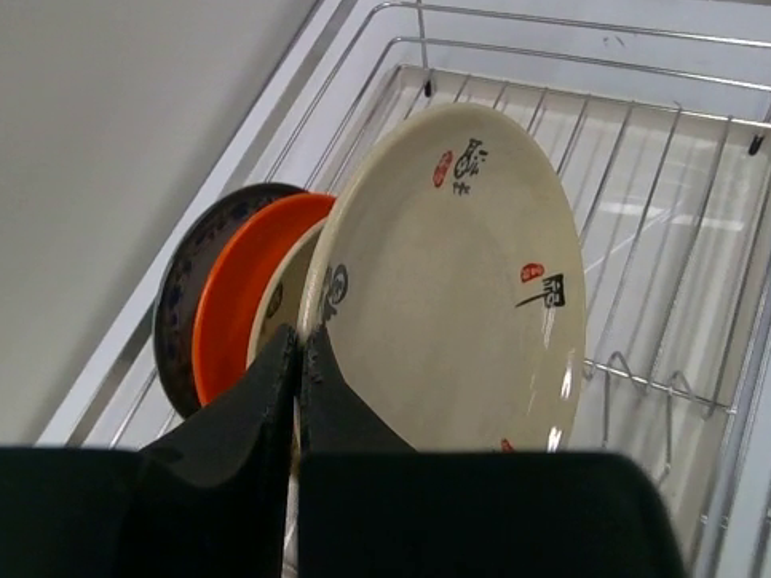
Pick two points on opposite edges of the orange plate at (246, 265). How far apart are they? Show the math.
Real size ≈ 10.6 cm
Edge pixels: (195, 382), (293, 196)
Size in pixels = sqrt((293 - 195)^2 + (382 - 196)^2) = 210 px
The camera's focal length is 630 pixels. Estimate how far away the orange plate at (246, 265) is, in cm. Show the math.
Depth = focal length * real size / size in pixels = 630 * 10.6 / 210 = 31.8 cm
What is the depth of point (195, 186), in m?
0.576
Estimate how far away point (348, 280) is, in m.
0.170
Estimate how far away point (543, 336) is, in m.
0.231
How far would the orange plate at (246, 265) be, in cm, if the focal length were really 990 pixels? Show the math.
Depth = focal length * real size / size in pixels = 990 * 10.6 / 210 = 50.0 cm
